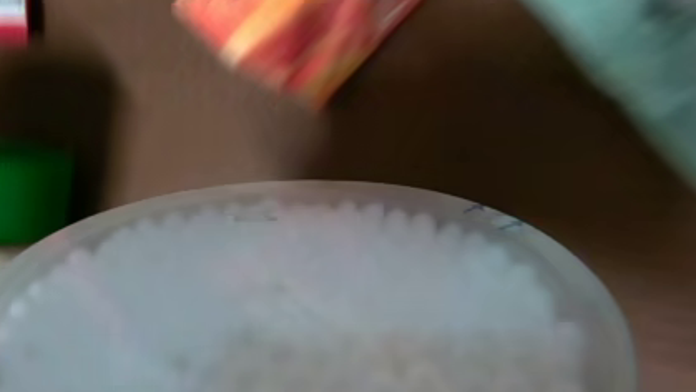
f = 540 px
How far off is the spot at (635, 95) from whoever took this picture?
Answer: The picture puts the spot at (635, 95) at a depth of 131mm.
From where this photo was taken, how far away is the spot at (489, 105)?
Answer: The picture puts the spot at (489, 105) at a depth of 150mm.
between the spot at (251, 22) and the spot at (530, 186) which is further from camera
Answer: Ranking the spot at (251, 22) and the spot at (530, 186) by depth, the farther comes out as the spot at (530, 186).
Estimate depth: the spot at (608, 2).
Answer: Relative to the camera, the spot at (608, 2) sits at a depth of 126mm.
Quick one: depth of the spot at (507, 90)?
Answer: Relative to the camera, the spot at (507, 90) sits at a depth of 149mm.
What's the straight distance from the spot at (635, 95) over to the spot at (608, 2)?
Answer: The straight-line distance between the spot at (635, 95) and the spot at (608, 2) is 22mm.
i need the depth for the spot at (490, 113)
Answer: The depth of the spot at (490, 113) is 150mm.
